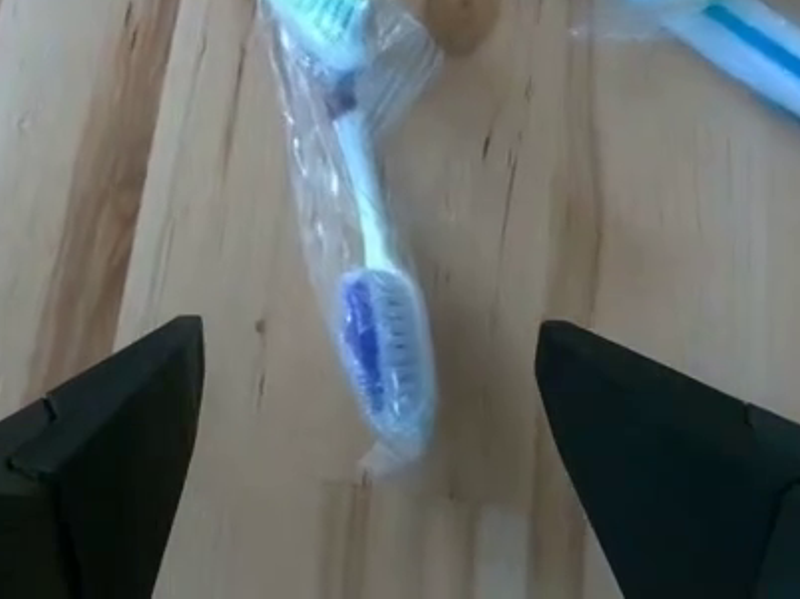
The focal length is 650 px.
The distance from the camera to the blue toothbrush @ column 755, row 44 comes out to 12.8 cm.
Relative to where the gripper currently aims, the blue toothbrush @ column 755, row 44 lies 7.9 cm right and 5.0 cm up.
